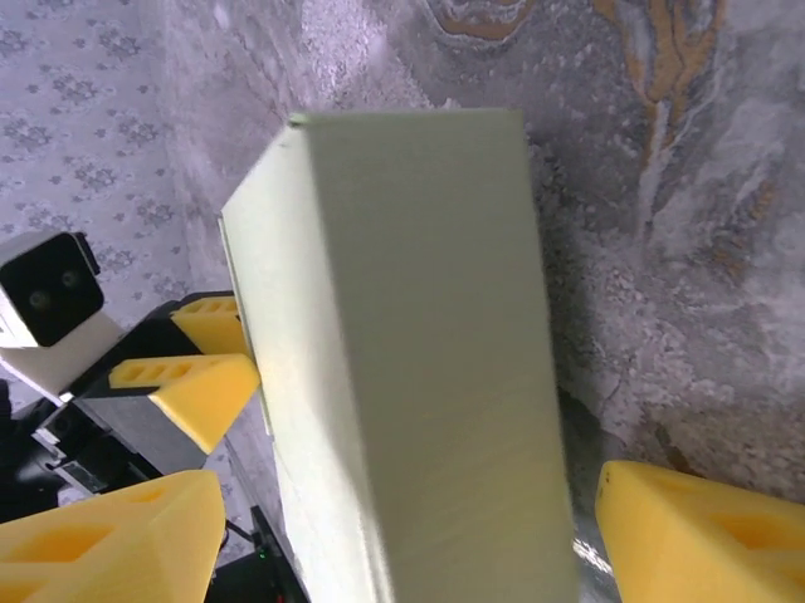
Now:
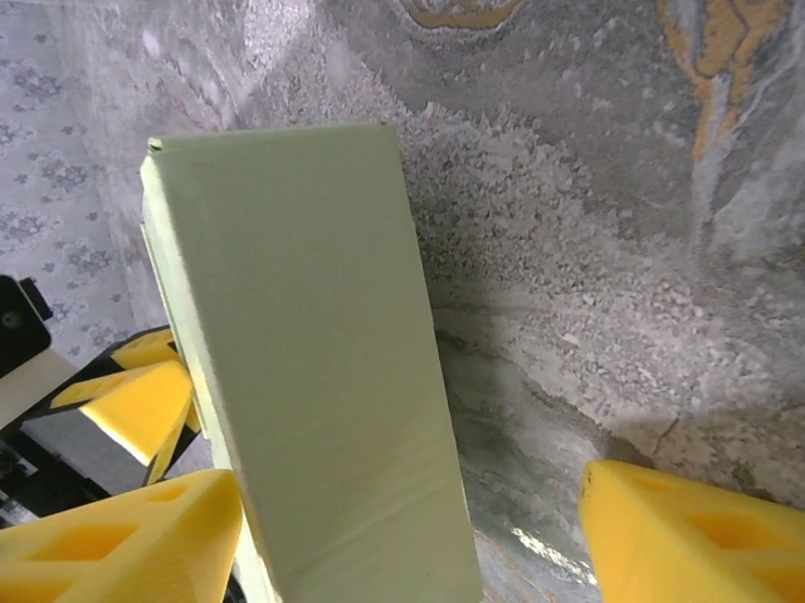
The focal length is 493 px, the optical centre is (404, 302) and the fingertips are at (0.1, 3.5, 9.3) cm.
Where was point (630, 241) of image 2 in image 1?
[592, 233]
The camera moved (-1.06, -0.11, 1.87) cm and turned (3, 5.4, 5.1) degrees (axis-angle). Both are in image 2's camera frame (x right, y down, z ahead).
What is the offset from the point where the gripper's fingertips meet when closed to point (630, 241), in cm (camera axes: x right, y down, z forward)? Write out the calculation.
Match in image 1: (592, 233)
Lens distortion: small
With the camera's turn undone = (592, 233) rotated by (-3, -5.4, -5.1) degrees = (534, 247)
Shift in x = 534 - 630 = -96 px
Pixels from centre = 534 - 404 = 130 px
Depth = (focal length * move right - pixels from centre * move ahead) / shift = (493 * (-1.06) - 130 * 1.87) / (-96) = (-522.58 - 243.1) / (-96) = -765.68 / (-96) = 8.0 cm
Right of the camera = (x - centre x) * depth / focal length = (630 - 404) * 8.0 / 493 = 3.7 cm
Down from the camera = (y - centre y) * depth / focal length = (241 - 302) * 8.0 / 493 = -1.0 cm
From the fingertips = (right, down, depth) - fingertips = (3.7, -1.0, 8.0) - (0.1, 3.5, 9.3) = (3.6, -4.5, -1.3) cm
Between the fingers? no
